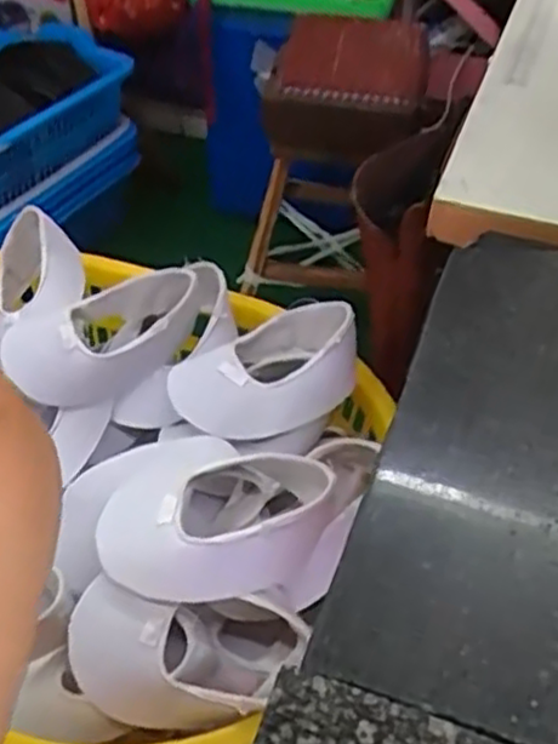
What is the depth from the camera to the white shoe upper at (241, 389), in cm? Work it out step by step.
Edges: (173, 408), (355, 320)
Real size parallel to the image plane ~ 18.3 cm
Size in the image = sqrt((355 - 173)**2 + (408 - 320)**2) = 202 px
Focal length ~ 820 px
Distance from the camera = focal length * real size / size in the image = 820 * 18.3 / 202 = 74.3 cm
